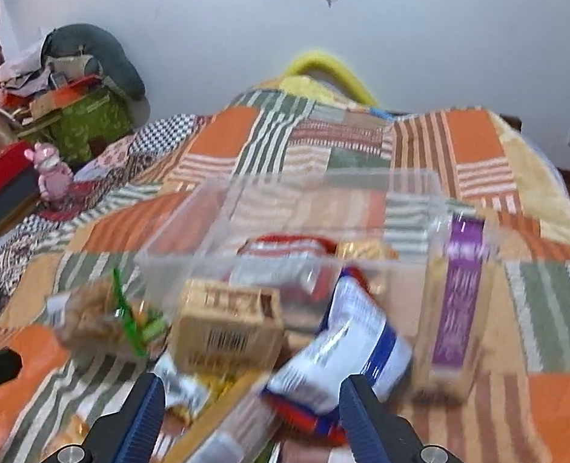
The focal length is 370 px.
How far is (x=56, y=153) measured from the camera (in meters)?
1.024

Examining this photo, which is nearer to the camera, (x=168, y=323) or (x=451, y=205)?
(x=168, y=323)

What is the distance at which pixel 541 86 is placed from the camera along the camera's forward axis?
1.302 metres

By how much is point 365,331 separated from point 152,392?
149mm

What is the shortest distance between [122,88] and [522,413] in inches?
76.03

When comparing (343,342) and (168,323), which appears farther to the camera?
(168,323)

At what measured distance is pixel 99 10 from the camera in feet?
4.940

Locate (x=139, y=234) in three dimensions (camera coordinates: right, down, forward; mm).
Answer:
(-182, 0, 446)

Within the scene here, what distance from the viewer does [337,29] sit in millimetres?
1429

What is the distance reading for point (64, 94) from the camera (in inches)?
55.41

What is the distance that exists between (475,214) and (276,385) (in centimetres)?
36.5

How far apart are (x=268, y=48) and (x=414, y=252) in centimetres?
146.2

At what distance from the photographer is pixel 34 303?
41.9cm

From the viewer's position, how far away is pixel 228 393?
8.15 inches

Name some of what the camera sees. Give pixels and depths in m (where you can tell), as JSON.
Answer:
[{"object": "barcode", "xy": [228, 329], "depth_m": 0.233}, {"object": "purple label", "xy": [454, 313], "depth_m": 0.206}, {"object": "clear rectangular plastic bin", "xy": [310, 229]}]

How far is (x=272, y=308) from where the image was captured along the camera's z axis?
255 millimetres

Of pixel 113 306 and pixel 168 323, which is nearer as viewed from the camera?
pixel 113 306

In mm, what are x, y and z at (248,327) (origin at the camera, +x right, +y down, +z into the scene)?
(-23, 62, 235)
